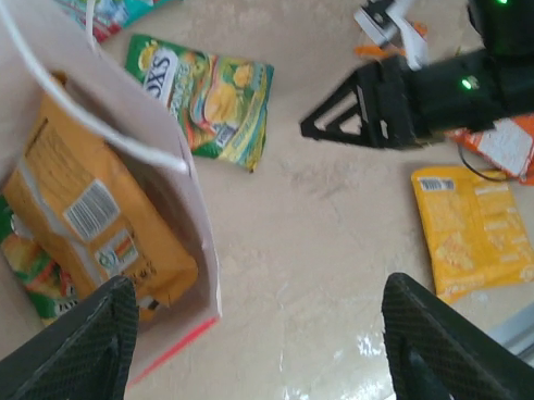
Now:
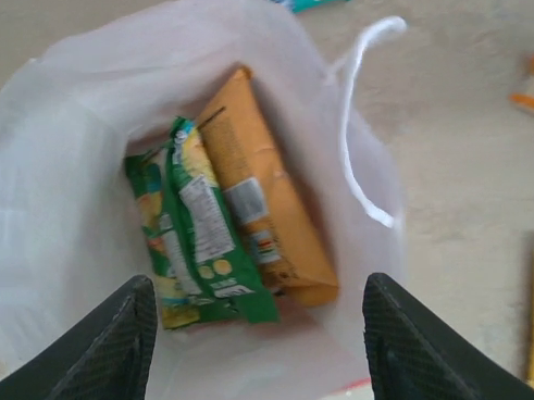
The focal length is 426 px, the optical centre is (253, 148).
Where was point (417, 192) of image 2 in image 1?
[293, 158]
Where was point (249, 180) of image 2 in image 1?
[94, 184]
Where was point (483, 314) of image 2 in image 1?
[384, 251]
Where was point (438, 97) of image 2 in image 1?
[290, 66]
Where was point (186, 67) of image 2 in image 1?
out of view
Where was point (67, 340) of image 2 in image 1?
on the gripper
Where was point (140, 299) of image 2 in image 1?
on the gripper
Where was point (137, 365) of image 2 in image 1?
on the gripper
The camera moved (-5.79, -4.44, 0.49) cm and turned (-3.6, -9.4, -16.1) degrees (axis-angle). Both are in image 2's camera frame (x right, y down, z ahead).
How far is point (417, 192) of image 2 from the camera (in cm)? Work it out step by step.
Match in image 1: (293, 158)
Lens distortion: small
With the camera's turn undone = (293, 158) rotated by (3.6, 9.4, 16.1) degrees = (364, 152)
Disparity in x = 364 - 417 = -53 px
Pixels from centre = 364 - 253 = 111 px
Depth = (focal length × move right - pixels from centre × move ahead) / disparity = (426 × (-5.79) - 111 × 0.49) / (-53) = (-2466.54 - 54.39) / (-53) = -2520.93 / (-53) = 47.6 cm
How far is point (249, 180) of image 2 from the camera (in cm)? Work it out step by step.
Match in image 1: (94, 184)
Lens distortion: small
With the camera's turn undone = (94, 184) rotated by (3.6, 9.4, 16.1) degrees = (169, 123)
Disparity in x = 169 - 249 = -80 px
Pixels from centre = 169 - 253 = -84 px
Depth = (focal length × move right - pixels from centre × move ahead) / disparity = (426 × (-5.79) - (-84) × 0.49) / (-80) = (-2466.54 - (-41.16)) / (-80) = -2425.38 / (-80) = 30.3 cm
